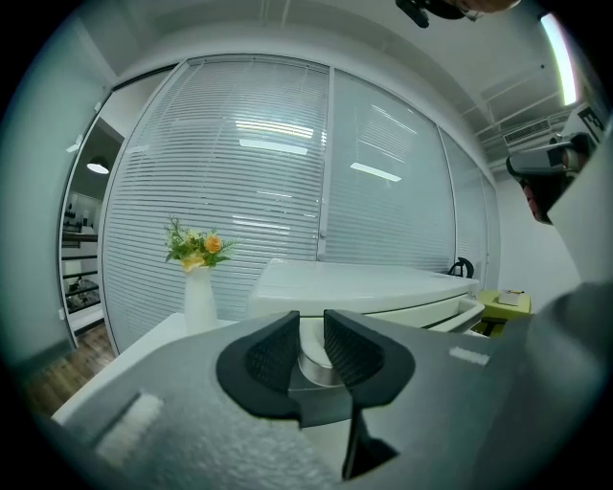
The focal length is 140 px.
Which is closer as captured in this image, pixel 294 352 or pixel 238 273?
pixel 294 352

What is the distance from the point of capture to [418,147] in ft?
2.410

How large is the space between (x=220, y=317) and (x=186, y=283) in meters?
0.278

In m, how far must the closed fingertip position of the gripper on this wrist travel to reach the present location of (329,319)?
0.014

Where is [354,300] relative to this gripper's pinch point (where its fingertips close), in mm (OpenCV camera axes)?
(38, 1, 20)

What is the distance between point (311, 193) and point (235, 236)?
1.141 feet

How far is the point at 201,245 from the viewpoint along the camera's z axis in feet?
1.023

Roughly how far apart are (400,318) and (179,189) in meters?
0.774

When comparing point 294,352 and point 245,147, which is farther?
point 245,147

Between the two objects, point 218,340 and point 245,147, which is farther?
point 245,147

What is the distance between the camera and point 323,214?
56.9 cm

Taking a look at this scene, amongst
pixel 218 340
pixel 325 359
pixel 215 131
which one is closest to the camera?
pixel 218 340

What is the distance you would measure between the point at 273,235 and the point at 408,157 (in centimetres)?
91.7

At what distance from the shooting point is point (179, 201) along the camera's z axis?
0.464 meters

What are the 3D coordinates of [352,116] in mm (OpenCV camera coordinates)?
(255, -704, 627)

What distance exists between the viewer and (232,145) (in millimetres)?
513

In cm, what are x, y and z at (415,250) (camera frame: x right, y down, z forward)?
(59.6, 3.9, 68.7)

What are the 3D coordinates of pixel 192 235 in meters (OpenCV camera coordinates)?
(-0.281, -0.018, 0.300)

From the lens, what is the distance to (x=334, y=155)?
23.39 inches

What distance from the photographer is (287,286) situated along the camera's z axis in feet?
0.464

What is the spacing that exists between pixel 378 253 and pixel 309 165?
50.3 centimetres

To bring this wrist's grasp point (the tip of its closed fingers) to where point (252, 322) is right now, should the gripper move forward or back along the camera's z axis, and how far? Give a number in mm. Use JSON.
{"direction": "back", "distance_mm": 25}

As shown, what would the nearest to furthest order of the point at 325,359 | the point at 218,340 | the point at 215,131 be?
the point at 218,340, the point at 325,359, the point at 215,131

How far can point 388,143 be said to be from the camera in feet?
2.202

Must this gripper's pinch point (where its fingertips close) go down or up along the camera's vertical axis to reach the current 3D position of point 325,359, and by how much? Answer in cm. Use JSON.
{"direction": "down", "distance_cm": 3.7}

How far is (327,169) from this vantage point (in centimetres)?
57.9

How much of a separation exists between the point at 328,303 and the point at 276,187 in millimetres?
527
